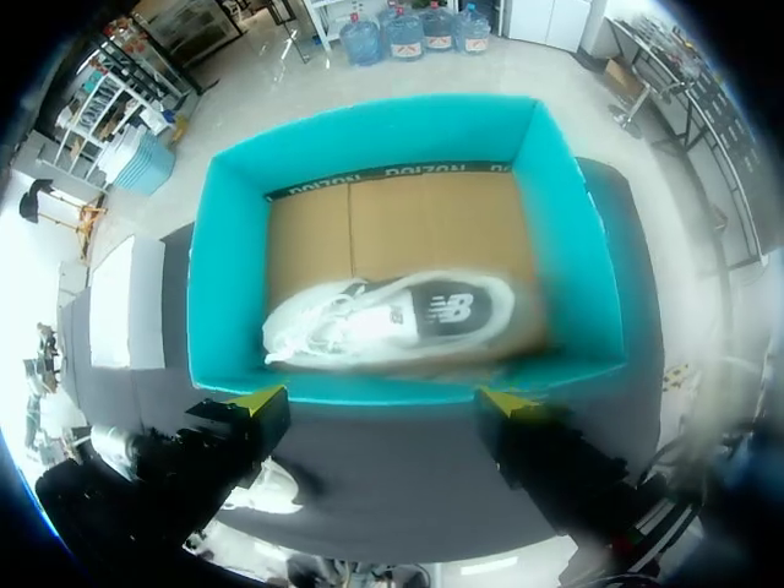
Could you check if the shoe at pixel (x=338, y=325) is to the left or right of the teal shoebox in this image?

left

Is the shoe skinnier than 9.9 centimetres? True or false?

True

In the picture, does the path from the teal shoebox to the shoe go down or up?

down

